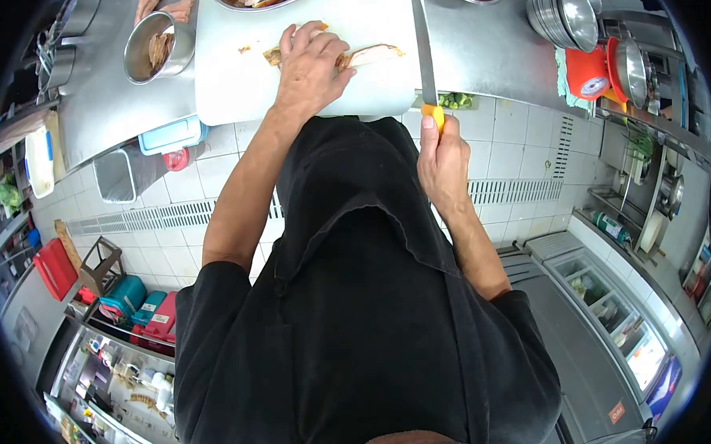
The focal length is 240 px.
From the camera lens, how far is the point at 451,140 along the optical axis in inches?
10.69

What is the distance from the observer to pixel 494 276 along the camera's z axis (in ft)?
1.080

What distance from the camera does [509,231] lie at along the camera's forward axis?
66.87 inches

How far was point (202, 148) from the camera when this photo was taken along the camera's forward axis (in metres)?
1.152

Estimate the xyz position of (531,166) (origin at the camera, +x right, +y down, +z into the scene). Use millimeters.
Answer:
(1306, -404, 1429)

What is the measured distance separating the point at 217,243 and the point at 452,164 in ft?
1.049

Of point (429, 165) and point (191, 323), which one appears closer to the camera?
point (191, 323)

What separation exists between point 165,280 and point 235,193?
7.257 feet

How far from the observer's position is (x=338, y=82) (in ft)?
1.008

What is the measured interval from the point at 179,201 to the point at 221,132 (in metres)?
0.590

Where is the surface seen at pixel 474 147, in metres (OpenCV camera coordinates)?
(0.744, -0.461, 1.339)

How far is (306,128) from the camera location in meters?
0.751

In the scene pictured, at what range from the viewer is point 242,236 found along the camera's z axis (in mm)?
301

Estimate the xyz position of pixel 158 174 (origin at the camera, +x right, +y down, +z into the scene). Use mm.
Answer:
(-1029, -238, 941)

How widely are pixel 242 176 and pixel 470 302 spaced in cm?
31.8

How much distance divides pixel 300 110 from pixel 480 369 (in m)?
0.363

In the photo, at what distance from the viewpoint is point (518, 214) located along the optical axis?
1.626 m

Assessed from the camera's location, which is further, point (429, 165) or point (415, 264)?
point (429, 165)

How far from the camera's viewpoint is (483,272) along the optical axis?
32.9 centimetres

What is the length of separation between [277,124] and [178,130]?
76.6 centimetres
